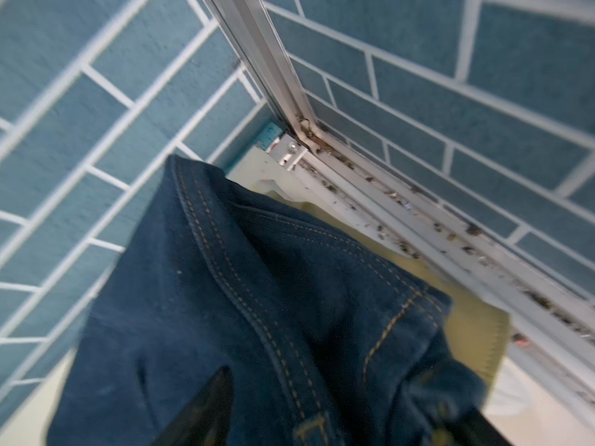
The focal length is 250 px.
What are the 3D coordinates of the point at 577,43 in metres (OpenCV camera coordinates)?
(0.091, -0.055, 0.075)

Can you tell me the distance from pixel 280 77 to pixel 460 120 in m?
0.191

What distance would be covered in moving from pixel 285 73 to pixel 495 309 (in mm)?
267

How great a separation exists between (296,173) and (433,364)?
0.742 ft

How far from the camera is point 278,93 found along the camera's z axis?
0.906 feet

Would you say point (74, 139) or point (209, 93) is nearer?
point (74, 139)

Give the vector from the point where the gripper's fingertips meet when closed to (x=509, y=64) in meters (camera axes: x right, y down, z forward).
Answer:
(0.077, -0.114, 0.004)

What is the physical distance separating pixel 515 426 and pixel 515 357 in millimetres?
36

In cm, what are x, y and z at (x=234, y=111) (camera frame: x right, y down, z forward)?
(-6.8, -11.5, 29.3)

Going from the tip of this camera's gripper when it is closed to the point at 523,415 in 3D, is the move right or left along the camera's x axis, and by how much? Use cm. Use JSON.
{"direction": "right", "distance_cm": 12.1}

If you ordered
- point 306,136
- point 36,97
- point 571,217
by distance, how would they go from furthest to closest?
point 306,136
point 36,97
point 571,217

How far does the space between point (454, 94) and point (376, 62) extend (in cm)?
5.5

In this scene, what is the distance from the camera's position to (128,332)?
0.164 metres

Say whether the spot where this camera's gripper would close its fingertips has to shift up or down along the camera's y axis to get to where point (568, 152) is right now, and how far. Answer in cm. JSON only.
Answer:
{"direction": "up", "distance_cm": 8.3}

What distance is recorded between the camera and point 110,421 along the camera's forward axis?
0.164m

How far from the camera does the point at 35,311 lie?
0.280 meters

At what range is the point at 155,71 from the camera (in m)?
0.231

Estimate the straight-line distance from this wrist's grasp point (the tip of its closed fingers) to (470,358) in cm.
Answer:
10.2

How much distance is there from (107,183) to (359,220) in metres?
0.237

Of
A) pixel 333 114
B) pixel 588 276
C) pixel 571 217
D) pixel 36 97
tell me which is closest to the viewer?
pixel 571 217

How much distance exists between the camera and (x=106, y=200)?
0.863 feet

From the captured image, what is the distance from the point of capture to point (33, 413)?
286 mm

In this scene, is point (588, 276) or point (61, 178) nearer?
point (588, 276)

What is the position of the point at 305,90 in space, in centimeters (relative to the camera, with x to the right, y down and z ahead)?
(1.1, -13.7, 28.6)

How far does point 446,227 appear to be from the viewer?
0.746 ft

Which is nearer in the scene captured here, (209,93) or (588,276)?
(588,276)

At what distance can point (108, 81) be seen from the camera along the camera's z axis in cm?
21.7
